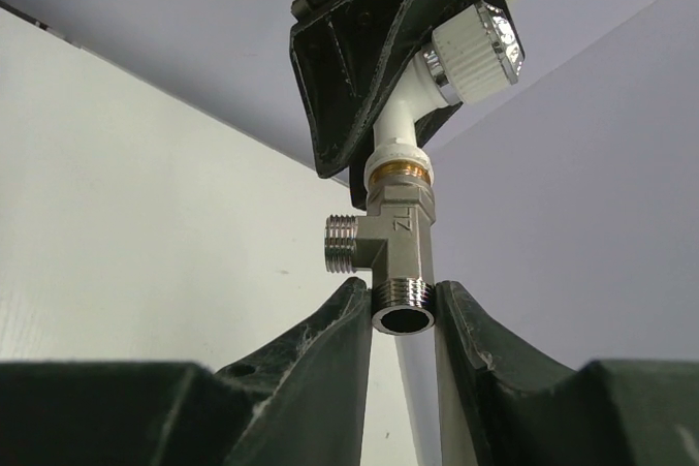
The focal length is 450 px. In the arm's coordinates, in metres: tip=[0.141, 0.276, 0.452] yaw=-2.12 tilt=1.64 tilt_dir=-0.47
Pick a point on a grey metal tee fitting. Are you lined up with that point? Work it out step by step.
Grey metal tee fitting: pixel (400, 244)
Going straight down, the gripper lands at: (403, 285)
Error right in the image ≈ -0.006 m
Error up in the image ≈ 0.012 m
Image right, in the arm's axes = (cos(yaw), sin(yaw)) = (cos(-2.12), sin(-2.12)) = (-0.522, -0.853)
Image up, in the arm's axes = (-sin(yaw), cos(yaw)) = (0.853, -0.522)
Move = error right × image right + error up × image up = -0.006 × (-0.522, -0.853) + 0.012 × (0.853, -0.522) = (0.013, -0.001) m
Target = tip + move = (0.141, 0.276) + (0.013, -0.001) = (0.154, 0.275) m
Length of the move = √(0.013² + (-0.001)²) = 0.013 m
Lined up (within 0.02 m)? 0.013 < 0.02, so yes
